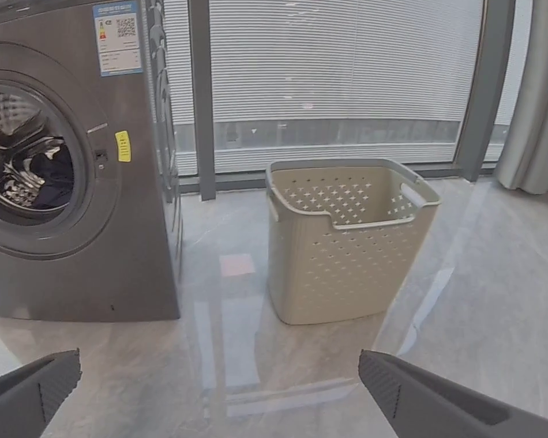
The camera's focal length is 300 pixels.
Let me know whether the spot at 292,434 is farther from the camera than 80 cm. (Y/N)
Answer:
N
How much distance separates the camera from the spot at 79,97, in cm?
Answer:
39.1 cm
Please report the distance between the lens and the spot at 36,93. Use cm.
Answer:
36.3 cm
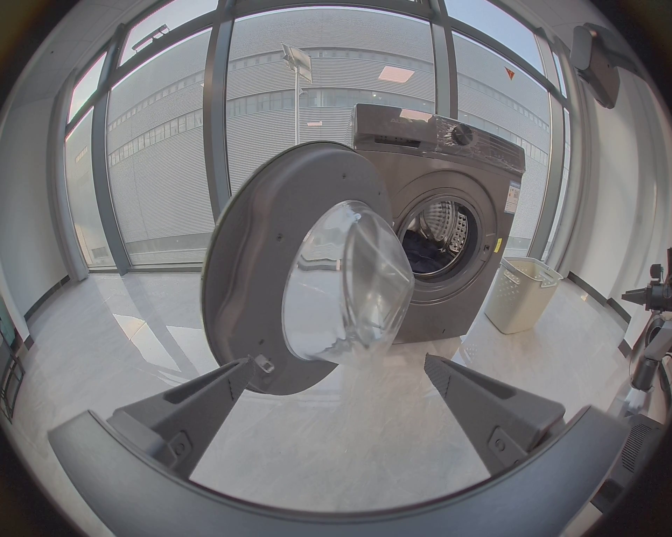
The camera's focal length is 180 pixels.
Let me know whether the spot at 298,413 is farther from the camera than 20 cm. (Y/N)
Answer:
Y
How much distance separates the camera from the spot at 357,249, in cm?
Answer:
23.9 cm
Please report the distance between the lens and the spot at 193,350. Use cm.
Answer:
64.9 cm
